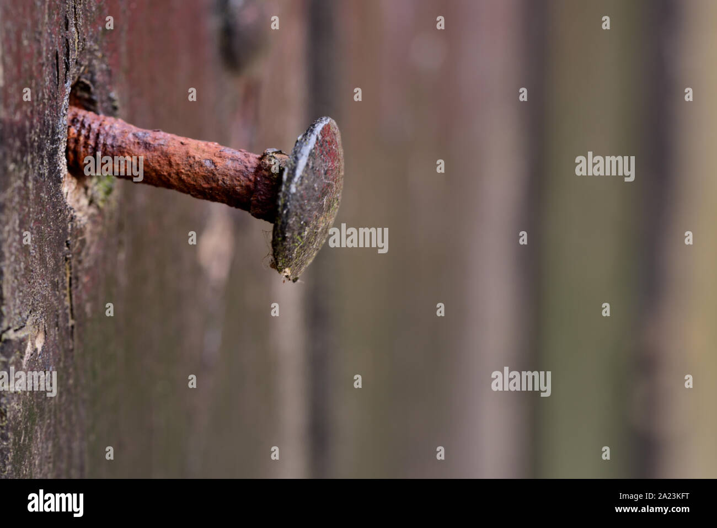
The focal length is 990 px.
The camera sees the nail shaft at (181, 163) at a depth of 0.115 m.
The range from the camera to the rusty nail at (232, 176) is 0.114 m.
